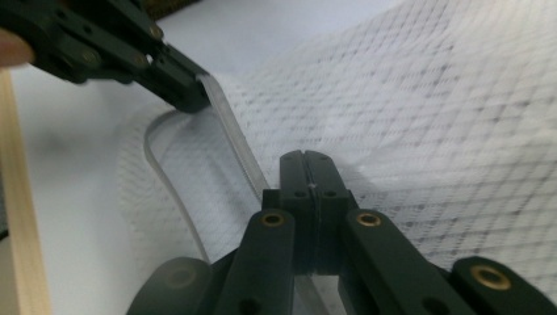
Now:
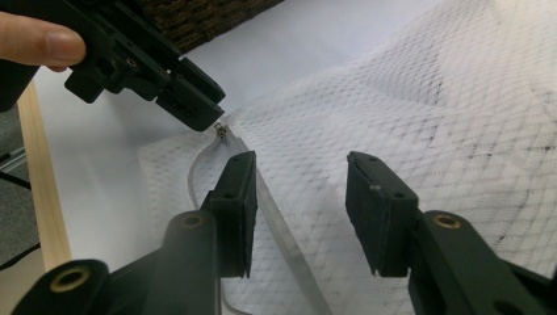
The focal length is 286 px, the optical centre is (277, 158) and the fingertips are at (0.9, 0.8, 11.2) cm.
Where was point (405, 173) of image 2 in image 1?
[416, 132]
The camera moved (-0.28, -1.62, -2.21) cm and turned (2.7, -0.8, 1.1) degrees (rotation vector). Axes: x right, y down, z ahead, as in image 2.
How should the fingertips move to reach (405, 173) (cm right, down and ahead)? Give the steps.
Same point in image 1: (416, 132)
Lens distortion: small
With the camera's turn undone = (416, 132) rotated by (-2.7, 0.8, -1.1) degrees = (420, 143)
Shift in y = 143 − 173 = -30 px
Pixels from centre = 143 − 158 = -15 px
Depth = (focal length × move down − pixels from centre × move ahead) ÷ shift = (286 × (-1.62) − (-15) × (-2.21)) ÷ (-30) = (-463.32 − 33.15) ÷ (-30) = -496.47 ÷ (-30) = 16.5 cm
Right of the camera = (x − centre x) × depth ÷ focal length = (405 − 277) × 16.5 ÷ 286 = 7.4 cm
Down from the camera = (y − centre y) × depth ÷ focal length = (173 − 158) × 16.5 ÷ 286 = 0.9 cm
From the fingertips = (right, down, depth) − fingertips = (7.4, 0.9, 16.5) − (0.9, 0.8, 11.2) = (6.5, 0.1, 5.3) cm
Between the fingers? no
